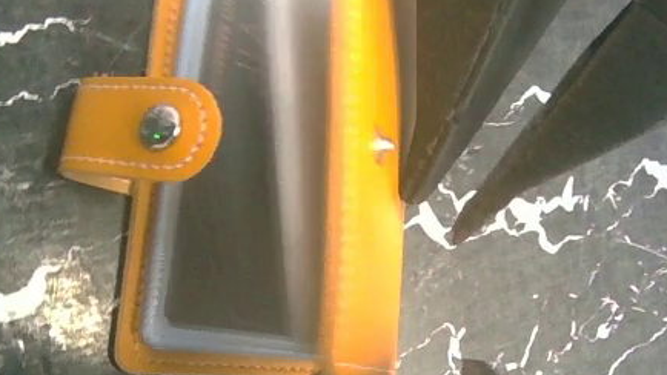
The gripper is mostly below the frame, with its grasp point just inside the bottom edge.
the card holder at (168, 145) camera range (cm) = 14.2
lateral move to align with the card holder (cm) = left 5.0
